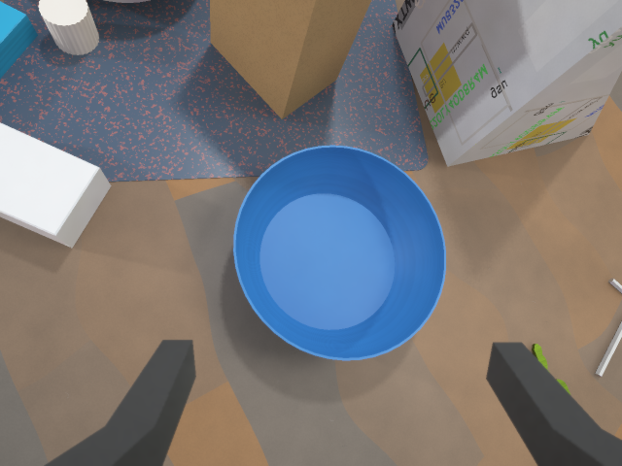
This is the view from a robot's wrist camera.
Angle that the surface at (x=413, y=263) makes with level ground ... 60°
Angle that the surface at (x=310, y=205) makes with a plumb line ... 90°
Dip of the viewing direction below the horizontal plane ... 70°
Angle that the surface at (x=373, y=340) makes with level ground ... 64°
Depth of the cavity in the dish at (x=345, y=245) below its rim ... 3.6 cm
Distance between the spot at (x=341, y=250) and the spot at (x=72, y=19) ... 21.7 cm
